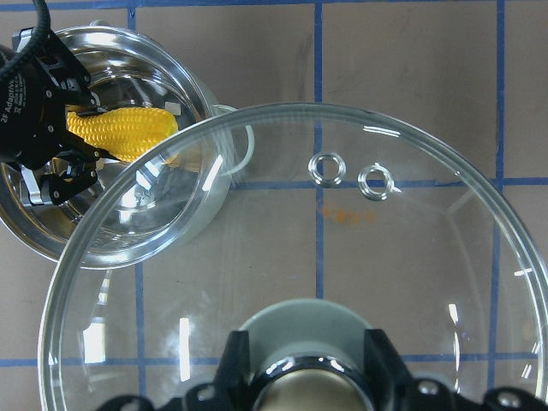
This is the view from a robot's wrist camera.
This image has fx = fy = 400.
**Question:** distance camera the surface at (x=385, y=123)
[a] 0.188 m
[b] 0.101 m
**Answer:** a

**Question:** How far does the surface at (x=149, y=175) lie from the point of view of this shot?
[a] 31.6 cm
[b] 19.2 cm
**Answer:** b

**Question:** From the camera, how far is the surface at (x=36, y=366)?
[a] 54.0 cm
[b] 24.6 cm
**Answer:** a

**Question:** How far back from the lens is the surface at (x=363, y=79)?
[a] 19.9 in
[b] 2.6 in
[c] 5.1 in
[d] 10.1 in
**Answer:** a

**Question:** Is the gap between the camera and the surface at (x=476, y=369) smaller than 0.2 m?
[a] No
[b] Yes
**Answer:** a

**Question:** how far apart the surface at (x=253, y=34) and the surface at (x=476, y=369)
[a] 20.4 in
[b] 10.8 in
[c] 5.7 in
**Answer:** a

